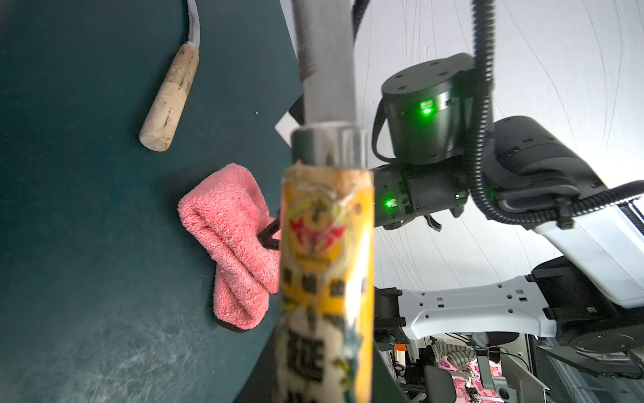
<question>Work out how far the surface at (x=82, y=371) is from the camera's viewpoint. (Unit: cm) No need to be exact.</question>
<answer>Somewhere near 14 cm.</answer>
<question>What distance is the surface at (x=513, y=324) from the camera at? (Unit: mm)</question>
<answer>Around 323 mm.</answer>
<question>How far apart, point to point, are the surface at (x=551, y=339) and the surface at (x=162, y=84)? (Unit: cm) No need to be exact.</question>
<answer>Just about 56 cm.</answer>
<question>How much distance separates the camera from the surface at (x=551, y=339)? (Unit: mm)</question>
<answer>Maybe 314 mm.</answer>
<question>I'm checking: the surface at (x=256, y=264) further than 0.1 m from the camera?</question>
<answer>Yes</answer>
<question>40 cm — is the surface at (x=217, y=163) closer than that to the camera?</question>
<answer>Yes</answer>
